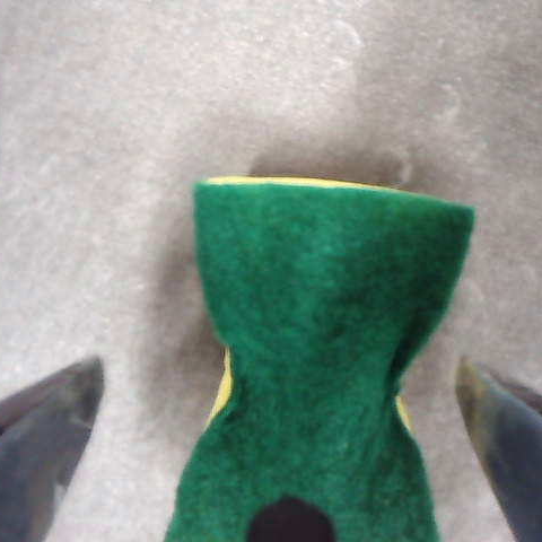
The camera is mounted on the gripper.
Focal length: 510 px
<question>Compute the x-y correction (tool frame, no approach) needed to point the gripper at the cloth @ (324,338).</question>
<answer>right 0.9cm, up 1.6cm</answer>
